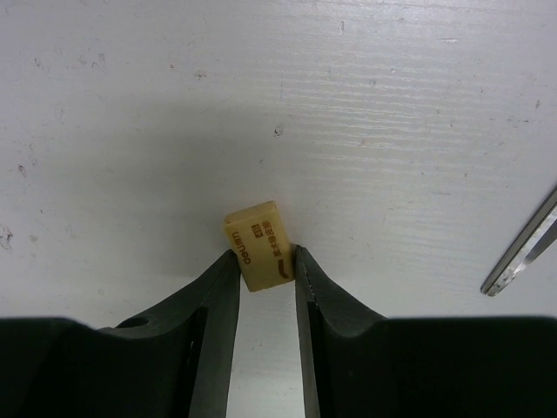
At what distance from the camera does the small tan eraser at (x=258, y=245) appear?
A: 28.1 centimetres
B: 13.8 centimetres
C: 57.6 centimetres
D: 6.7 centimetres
B
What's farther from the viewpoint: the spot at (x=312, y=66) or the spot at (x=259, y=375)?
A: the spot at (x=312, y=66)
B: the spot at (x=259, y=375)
B
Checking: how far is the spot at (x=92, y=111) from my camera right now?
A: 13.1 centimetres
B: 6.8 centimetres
A
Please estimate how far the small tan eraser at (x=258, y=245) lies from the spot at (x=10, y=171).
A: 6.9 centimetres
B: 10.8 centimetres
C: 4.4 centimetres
B
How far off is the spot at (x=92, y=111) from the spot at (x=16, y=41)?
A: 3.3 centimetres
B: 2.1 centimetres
A
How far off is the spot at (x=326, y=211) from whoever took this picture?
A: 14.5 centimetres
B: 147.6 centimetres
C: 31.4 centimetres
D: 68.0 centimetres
A
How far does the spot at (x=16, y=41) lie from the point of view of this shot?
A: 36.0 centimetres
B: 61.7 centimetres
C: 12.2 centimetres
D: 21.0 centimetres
C
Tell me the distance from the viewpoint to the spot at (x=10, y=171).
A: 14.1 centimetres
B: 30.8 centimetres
A
